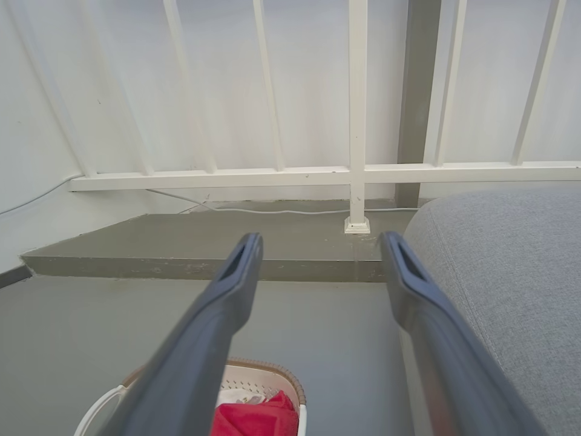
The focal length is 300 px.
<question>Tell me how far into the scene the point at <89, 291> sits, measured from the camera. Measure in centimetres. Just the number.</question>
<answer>84.9</answer>
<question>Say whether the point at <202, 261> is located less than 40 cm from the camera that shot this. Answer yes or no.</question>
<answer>no</answer>
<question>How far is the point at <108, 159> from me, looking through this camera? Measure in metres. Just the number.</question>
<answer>0.927</answer>
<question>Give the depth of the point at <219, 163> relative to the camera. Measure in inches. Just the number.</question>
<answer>41.6</answer>
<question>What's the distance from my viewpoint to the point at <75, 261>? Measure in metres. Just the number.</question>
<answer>0.879</answer>
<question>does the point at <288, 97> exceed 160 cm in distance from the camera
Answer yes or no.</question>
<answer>no</answer>
